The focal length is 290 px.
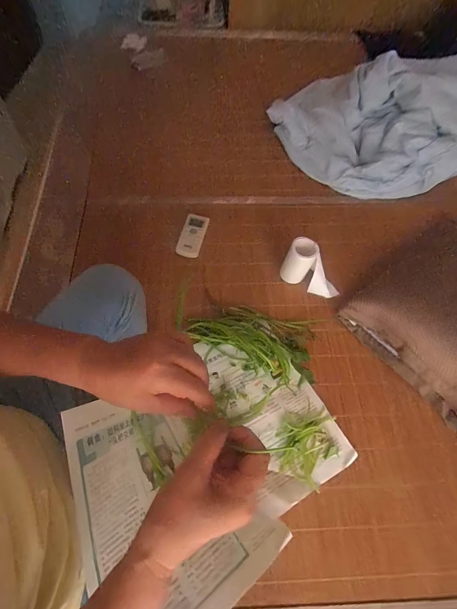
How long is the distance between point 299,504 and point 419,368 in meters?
0.355

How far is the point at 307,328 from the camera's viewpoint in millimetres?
639

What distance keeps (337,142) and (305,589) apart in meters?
1.109

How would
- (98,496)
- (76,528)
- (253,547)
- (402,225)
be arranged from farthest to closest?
(402,225) > (253,547) > (98,496) > (76,528)

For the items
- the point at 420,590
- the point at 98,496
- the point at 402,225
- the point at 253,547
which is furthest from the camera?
the point at 402,225

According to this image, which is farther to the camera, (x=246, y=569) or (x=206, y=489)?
(x=246, y=569)

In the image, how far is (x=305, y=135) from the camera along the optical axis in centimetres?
103.1

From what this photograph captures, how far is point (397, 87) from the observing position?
103.2 centimetres

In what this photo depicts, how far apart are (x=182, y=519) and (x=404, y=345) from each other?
1.883 ft

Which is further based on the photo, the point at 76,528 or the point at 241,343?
the point at 241,343

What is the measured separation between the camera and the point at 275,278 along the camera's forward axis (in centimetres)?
73.3

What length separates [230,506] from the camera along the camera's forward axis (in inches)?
8.79

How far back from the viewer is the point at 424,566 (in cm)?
46.0

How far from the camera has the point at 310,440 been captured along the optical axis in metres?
0.526

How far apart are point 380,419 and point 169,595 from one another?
18.08 inches

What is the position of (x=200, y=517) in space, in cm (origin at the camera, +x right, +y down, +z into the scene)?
(-2.3, 17.3, 22.0)

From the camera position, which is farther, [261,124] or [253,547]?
[261,124]

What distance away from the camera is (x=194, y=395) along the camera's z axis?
27.3 centimetres

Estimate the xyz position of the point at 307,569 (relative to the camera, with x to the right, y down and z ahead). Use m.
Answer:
(0.123, 0.421, 0.439)

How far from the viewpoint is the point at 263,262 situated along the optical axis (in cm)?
75.1

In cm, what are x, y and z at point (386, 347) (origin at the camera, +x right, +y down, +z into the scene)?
(33.3, 9.6, 63.5)

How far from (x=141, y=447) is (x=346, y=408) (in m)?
0.391

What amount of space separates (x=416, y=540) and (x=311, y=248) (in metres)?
0.555
